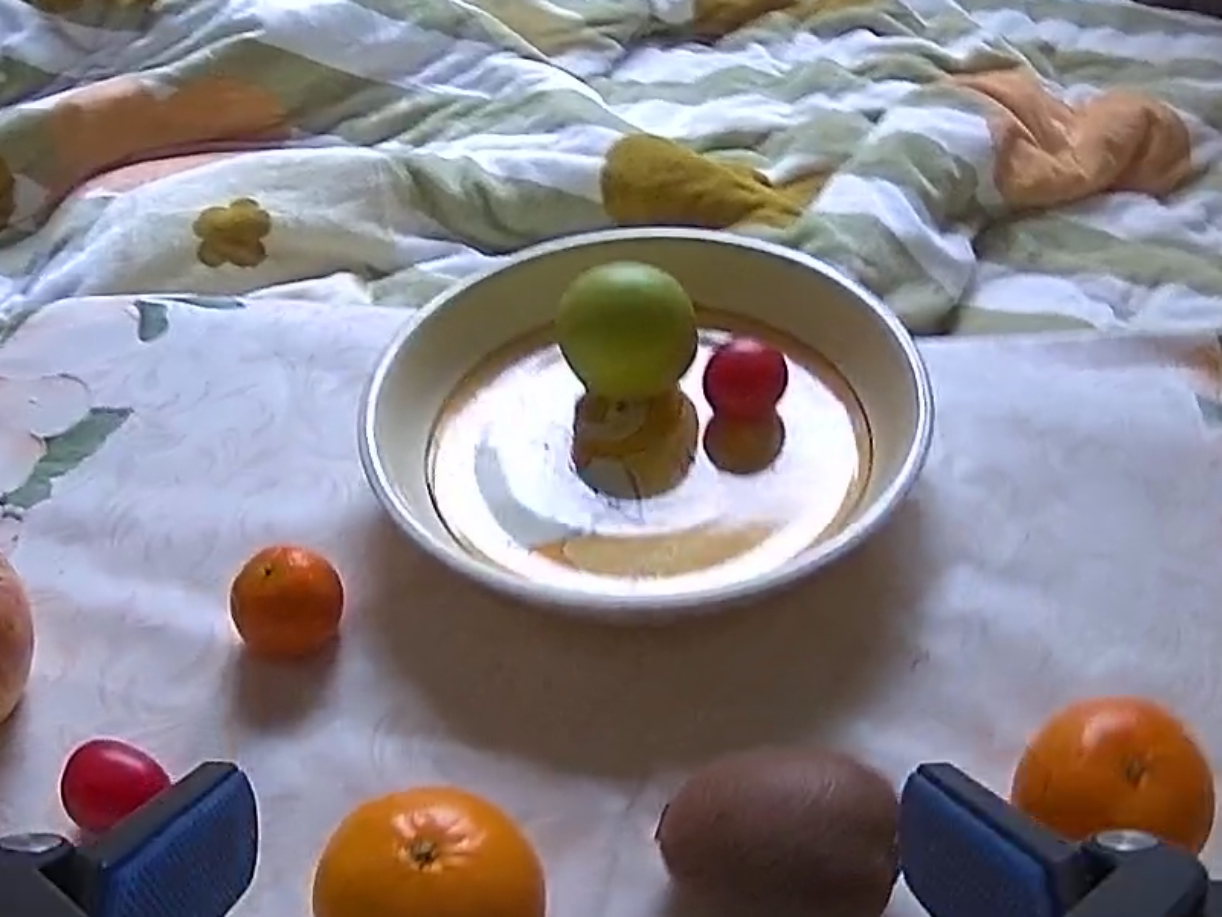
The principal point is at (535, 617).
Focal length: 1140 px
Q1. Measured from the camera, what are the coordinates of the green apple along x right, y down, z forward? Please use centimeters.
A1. (2.0, -6.4, 39.3)

